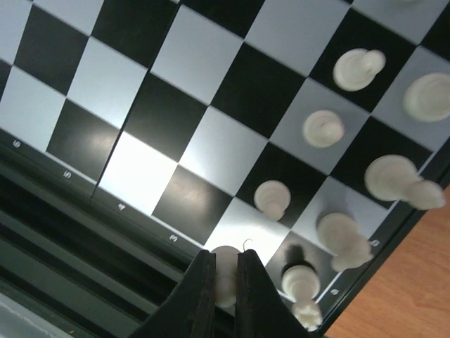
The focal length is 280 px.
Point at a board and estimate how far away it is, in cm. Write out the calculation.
Location: (163, 107)
Opposite edges: (24, 157), (433, 157)
Apparent size = 433 - 24 = 409 px
Real size ~ 19.9 cm
Distance = focal length * real size / apparent size = 280 * 19.9 / 409 = 13.6 cm
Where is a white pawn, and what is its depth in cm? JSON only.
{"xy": [356, 68], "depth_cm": 10.2}
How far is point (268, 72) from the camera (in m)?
0.120
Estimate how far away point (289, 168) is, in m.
0.127
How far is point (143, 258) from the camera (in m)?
0.154
